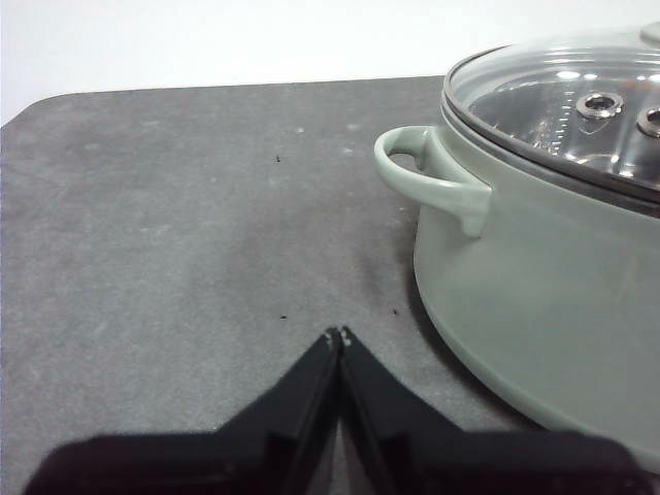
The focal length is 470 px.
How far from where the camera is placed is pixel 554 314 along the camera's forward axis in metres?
0.18

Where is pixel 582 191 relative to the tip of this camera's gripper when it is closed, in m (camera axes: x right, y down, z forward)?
(0.082, -0.046, 0.025)

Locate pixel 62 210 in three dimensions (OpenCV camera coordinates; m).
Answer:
(-0.238, -0.032, 0.408)

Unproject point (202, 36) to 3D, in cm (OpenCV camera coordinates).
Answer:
(-19.2, -30.2, 67.0)

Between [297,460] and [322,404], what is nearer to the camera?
[297,460]

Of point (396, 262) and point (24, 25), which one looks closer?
point (396, 262)

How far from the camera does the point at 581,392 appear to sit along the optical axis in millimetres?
188

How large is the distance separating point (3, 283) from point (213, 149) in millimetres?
250

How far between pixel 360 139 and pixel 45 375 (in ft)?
1.26

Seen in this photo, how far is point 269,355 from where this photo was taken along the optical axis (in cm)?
27.1

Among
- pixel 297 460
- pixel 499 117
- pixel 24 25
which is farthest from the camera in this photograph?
pixel 24 25

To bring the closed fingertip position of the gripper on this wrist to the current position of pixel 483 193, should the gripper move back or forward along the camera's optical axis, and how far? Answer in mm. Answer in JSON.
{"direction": "forward", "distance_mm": 53}

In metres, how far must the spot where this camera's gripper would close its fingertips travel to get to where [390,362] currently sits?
0.14

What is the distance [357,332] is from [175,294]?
0.415 feet

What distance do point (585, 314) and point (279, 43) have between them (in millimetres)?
635

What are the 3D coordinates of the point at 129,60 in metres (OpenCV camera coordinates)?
(-0.299, -0.270, 0.675)

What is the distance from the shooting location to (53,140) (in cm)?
54.1

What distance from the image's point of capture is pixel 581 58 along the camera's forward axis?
0.30 metres

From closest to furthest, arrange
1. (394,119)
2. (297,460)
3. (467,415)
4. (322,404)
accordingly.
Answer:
(297,460)
(322,404)
(467,415)
(394,119)

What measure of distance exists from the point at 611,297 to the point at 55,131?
23.96 inches

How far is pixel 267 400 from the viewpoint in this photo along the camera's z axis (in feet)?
0.29

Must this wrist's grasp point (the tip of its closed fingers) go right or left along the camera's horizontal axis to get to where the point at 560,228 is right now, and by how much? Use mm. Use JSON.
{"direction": "right", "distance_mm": 80}

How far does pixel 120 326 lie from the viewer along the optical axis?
0.29m

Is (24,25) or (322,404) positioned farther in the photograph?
(24,25)

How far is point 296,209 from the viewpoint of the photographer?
40.5cm

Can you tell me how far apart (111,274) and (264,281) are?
0.11 m

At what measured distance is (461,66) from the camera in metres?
0.27
